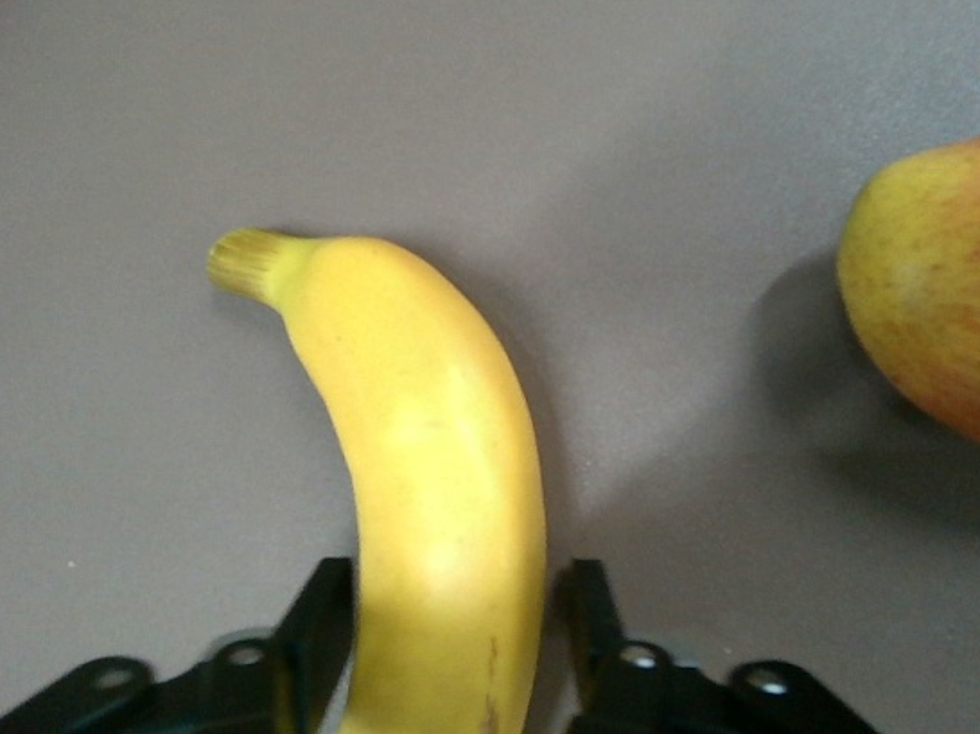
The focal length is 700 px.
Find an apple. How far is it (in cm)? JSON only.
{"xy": [953, 257], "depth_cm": 10.6}
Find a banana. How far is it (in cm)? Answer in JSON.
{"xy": [411, 374], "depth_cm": 13.6}
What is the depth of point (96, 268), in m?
0.196
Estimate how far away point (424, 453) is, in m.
0.132
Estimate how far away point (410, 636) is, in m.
0.126
